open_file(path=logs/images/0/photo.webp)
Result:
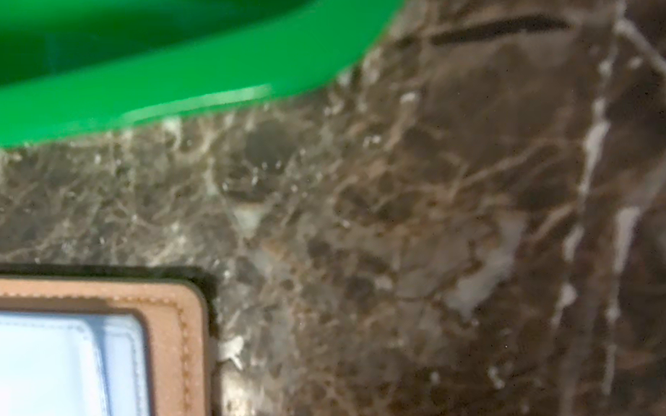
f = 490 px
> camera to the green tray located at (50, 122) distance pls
44 mm
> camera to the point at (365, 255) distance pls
82 mm
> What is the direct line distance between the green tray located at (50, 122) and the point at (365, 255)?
52 mm
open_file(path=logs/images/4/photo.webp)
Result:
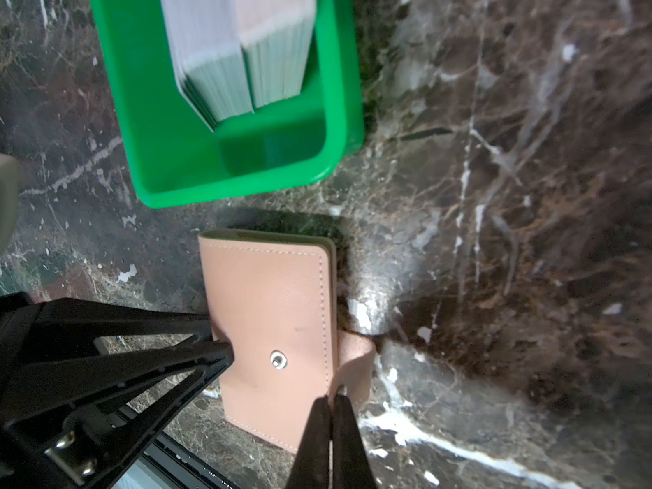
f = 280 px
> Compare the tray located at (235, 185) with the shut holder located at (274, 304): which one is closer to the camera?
the tray
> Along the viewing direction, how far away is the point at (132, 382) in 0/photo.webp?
79 mm
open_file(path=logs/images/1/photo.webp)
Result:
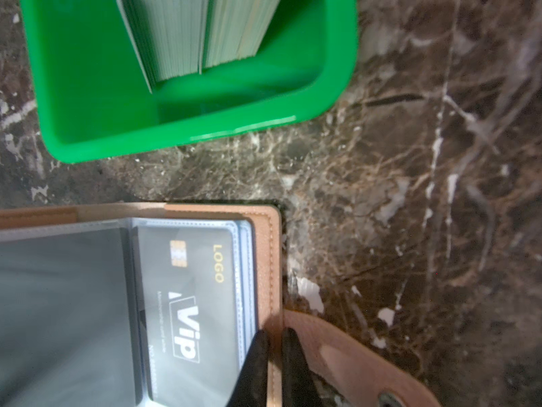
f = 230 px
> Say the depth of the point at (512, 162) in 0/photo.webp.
80 mm
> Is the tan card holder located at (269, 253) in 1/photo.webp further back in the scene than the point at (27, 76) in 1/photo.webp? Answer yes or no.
no
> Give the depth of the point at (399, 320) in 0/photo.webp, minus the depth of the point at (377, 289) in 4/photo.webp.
-33 mm
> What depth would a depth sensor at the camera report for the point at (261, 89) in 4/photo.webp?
102 mm
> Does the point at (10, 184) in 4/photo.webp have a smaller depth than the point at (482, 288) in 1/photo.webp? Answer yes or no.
no
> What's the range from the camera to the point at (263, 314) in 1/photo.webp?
93 mm
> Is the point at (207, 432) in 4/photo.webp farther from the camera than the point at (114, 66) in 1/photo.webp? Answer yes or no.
yes
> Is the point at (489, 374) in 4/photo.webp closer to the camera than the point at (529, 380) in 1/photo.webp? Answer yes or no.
no
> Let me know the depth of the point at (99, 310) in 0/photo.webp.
80 mm
